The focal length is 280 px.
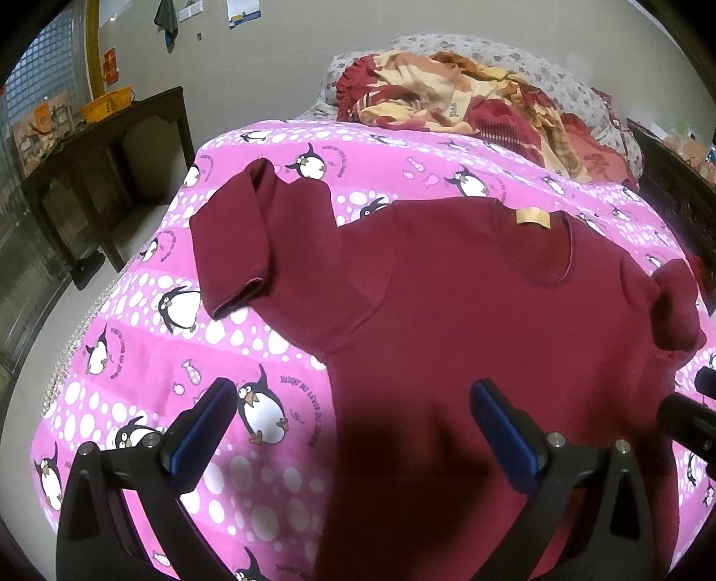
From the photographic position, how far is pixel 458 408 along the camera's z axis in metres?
0.167

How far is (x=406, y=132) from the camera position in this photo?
39.1cm

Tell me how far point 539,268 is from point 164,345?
0.368 metres

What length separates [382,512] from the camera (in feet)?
0.412

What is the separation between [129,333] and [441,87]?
78.9cm

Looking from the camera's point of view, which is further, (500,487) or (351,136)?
(351,136)

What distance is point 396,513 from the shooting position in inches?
4.90

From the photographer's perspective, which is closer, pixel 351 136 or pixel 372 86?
pixel 351 136

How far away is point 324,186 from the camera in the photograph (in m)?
0.243

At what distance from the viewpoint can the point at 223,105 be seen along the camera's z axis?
3.654 feet

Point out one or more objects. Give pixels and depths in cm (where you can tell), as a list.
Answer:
- pink penguin-print cover (134, 349): 19.0 cm
- orange basket (110, 102)
- dark worktop (108, 130)

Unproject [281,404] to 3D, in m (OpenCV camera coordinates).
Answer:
(-0.052, 0.074, 0.180)

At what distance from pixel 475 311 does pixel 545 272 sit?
4.22 inches

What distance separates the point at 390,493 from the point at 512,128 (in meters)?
0.839

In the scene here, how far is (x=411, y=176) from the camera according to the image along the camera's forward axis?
289 mm

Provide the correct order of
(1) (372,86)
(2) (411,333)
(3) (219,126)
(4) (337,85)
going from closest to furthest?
(2) (411,333)
(1) (372,86)
(4) (337,85)
(3) (219,126)

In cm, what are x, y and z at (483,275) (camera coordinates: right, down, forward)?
(12.0, -2.3, 23.4)

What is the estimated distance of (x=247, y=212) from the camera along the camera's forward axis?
0.736 ft
